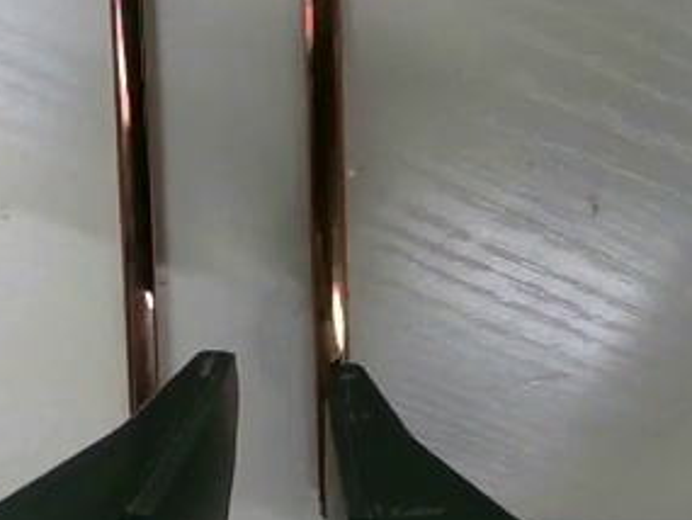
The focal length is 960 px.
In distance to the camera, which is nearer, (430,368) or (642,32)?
(642,32)

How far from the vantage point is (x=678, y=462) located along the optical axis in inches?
7.41

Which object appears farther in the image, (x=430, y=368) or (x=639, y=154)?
(x=430, y=368)

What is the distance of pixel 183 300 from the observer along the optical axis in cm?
16.3

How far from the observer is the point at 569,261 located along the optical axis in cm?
16.3

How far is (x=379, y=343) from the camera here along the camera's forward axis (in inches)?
6.68

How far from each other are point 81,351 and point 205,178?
0.041 metres

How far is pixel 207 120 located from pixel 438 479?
74 mm

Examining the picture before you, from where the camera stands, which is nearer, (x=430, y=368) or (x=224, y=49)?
(x=224, y=49)

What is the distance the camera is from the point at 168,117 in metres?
0.146

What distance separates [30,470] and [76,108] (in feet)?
0.253

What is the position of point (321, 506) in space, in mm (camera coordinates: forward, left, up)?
(190, 5, -49)

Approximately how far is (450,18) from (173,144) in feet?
0.151

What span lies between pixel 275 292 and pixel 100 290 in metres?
0.030

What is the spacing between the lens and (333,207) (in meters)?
0.154

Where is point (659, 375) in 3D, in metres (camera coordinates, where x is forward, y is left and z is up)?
(0.177, -0.057, -0.021)

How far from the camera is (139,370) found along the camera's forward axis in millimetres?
169

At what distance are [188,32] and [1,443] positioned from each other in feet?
0.292

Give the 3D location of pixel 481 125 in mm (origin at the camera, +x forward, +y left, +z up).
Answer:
(149, -21, 21)

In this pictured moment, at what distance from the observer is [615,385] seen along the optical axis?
6.98 inches

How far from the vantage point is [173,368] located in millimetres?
170
